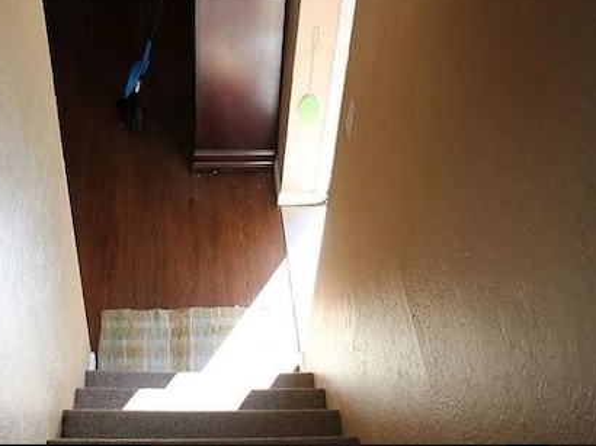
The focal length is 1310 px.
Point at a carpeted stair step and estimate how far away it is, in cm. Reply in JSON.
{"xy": [201, 424], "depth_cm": 449.6}
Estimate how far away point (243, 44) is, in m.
5.635
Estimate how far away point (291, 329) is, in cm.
540.9
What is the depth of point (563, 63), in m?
3.057
